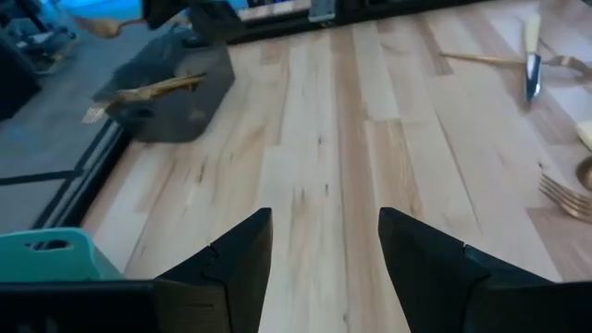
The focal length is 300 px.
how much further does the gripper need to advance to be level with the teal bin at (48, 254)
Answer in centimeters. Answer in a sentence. The forward distance from the fingertips along the approach axis to the teal bin at (48, 254) is 13.5 centimeters.
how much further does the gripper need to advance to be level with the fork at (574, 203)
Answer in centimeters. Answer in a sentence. The forward distance from the fingertips along the approach axis to the fork at (574, 203) is 14.0 centimeters.
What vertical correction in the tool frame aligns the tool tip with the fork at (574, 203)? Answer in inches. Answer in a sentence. In the gripper's frame, the vertical correction needed to align with the fork at (574, 203) is 2.4 inches down.
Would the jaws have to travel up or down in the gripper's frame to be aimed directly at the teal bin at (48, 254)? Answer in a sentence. For pointing at the teal bin at (48, 254), the required vertical shift in the end effector's frame is down.
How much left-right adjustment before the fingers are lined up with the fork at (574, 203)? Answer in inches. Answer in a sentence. The lateral offset of the fork at (574, 203) from the gripper fingertips is 9.2 inches to the right.
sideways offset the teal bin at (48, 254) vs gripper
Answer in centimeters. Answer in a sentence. Relative to the jaws, the side-to-side position of the teal bin at (48, 254) is 24.4 centimeters to the left.
